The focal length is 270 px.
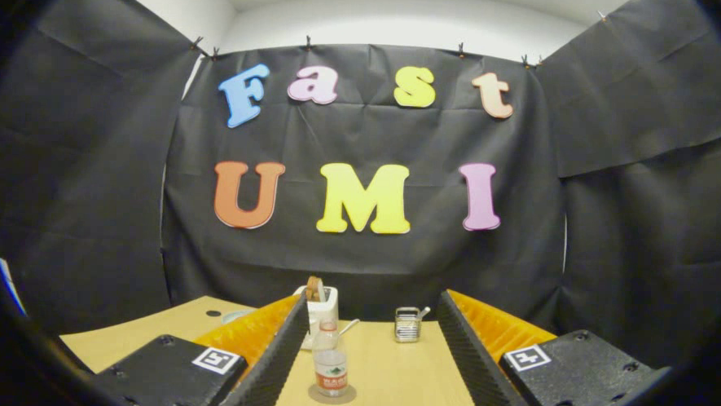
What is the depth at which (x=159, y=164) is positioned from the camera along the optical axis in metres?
1.037

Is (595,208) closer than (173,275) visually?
Yes

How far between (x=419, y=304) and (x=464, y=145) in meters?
0.750

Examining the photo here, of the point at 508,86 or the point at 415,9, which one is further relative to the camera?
the point at 415,9

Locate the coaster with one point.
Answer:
(332, 395)

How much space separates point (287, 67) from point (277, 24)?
1.174 meters

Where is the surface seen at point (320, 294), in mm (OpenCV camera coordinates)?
(-119, 310, 738)

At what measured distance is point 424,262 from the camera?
3.094ft

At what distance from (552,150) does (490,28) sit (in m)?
1.354

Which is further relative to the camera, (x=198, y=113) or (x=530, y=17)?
(x=530, y=17)

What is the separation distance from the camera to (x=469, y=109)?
105.3cm

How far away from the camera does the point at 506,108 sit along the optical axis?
1.036 metres

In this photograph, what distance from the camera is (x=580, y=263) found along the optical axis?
31.83 inches

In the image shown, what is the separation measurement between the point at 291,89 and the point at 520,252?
1310 mm

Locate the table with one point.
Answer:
(404, 400)

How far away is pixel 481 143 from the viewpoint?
102.4cm

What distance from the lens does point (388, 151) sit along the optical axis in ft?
3.421

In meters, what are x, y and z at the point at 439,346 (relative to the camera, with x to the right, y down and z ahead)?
(0.215, 0.464, 0.625)

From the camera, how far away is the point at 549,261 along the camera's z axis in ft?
2.994
